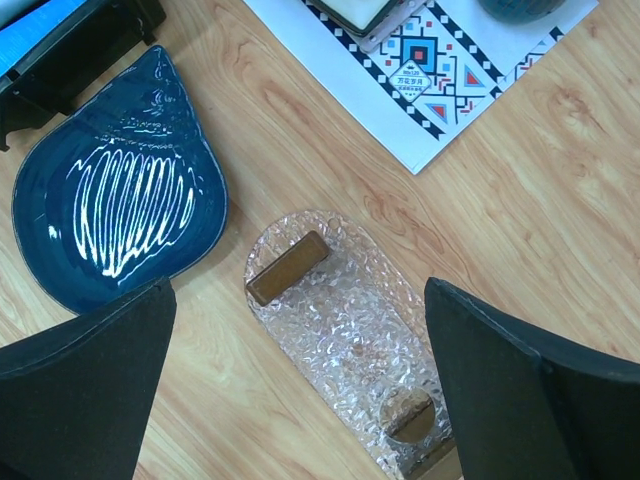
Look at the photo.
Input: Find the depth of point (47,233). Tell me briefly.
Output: Point (47,233) has a depth from the camera of 32.0 cm.
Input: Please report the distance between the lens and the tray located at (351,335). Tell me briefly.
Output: From where the picture was taken, the tray located at (351,335) is about 34.8 cm away.
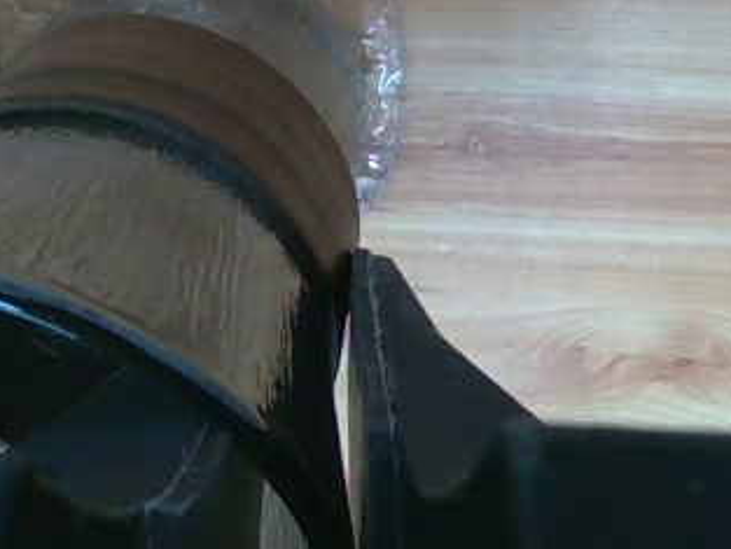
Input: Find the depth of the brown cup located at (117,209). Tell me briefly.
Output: The brown cup located at (117,209) has a depth from the camera of 10.2 cm.
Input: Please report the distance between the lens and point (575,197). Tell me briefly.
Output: From where the picture was taken, point (575,197) is about 20.6 cm away.
